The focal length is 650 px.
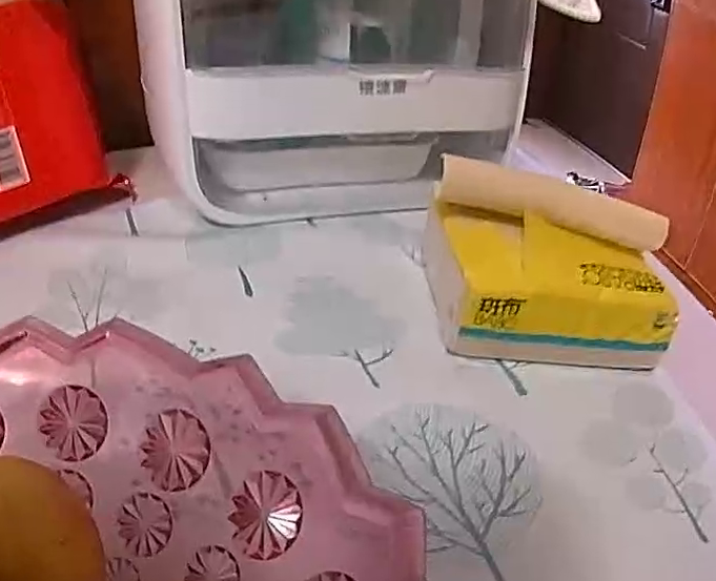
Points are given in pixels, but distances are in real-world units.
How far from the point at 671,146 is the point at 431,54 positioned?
1770 millimetres

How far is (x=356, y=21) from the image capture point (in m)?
0.379

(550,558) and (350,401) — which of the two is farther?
(350,401)

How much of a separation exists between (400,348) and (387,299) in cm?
4.3

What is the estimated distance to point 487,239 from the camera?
1.135 feet

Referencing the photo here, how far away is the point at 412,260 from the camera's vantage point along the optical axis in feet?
1.376

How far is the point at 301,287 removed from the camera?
382 mm

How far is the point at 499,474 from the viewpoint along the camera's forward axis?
0.283 m

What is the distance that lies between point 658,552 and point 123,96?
50.6cm

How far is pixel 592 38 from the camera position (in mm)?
2722

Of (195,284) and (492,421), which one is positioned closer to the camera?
(492,421)

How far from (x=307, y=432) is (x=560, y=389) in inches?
7.31

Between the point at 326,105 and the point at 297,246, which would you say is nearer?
the point at 326,105

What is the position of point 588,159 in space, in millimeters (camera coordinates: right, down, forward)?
(1065, -643, 2796)

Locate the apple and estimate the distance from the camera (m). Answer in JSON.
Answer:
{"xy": [7, 554], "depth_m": 0.149}

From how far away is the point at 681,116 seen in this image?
1788mm

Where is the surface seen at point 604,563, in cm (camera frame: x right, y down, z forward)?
(11.3, 10.8, 25.0)

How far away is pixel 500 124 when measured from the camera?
44.4 cm
